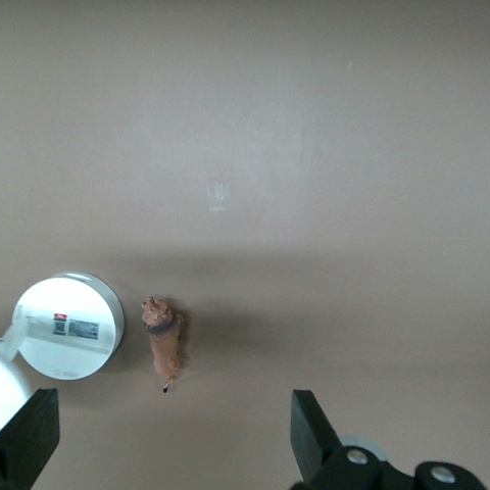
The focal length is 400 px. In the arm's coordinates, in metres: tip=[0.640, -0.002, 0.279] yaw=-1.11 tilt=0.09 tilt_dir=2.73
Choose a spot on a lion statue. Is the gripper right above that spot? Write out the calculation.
Lion statue: at (164, 342)
Spot straight below the gripper: (210, 266)
Error right in the image ≈ -0.046 m
Error up in the image ≈ -0.069 m
Image right, in the arm's axes = (cos(yaw), sin(yaw)) = (cos(-1.11), sin(-1.11)) = (0.445, -0.896)
Image up, in the arm's axes = (-sin(yaw), cos(yaw)) = (0.896, 0.445)
Move = error right · image right + error up · image up = -0.046 · (0.445, -0.896) + (-0.069) · (0.896, 0.445) = (-0.082, 0.011) m
New position = tip + move = (0.640, -0.002) + (-0.082, 0.011) = (0.558, 0.009) m
Distance to move = √((-0.082)² + 0.011²) = 0.083 m
Lined up (within 0.02 m)? 0.083 ≥ 0.02, so no
